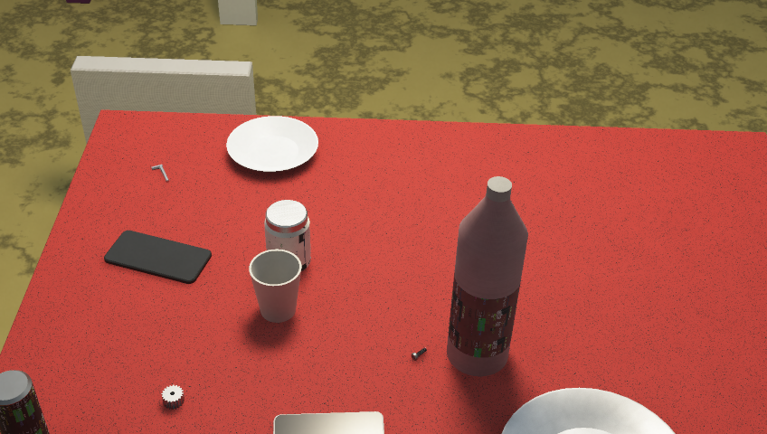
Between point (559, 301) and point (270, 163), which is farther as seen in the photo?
point (270, 163)

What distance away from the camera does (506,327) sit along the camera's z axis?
131.7 cm

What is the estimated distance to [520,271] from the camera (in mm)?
1263

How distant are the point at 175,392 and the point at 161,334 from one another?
0.126m

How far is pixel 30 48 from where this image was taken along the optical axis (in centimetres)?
356.7

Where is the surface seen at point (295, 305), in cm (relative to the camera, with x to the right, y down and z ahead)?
(-12.8, 12.8, 143.3)

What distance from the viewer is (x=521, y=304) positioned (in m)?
1.475

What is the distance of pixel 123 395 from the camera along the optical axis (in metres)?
1.329

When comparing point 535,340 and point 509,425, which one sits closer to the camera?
point 509,425

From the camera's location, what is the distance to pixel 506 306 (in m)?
1.284

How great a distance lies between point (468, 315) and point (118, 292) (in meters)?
0.539

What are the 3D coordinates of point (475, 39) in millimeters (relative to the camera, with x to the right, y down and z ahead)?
(344, -666, 3688)

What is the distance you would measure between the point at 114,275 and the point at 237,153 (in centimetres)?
32.9

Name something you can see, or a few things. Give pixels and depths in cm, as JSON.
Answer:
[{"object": "cup", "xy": [276, 271], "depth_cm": 144.3}, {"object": "bottle", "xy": [487, 282], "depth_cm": 124.7}]

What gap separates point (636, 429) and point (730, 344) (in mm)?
234

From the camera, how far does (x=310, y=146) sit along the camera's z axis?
1.724 meters

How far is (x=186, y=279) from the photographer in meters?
1.485

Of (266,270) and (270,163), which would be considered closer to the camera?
(266,270)
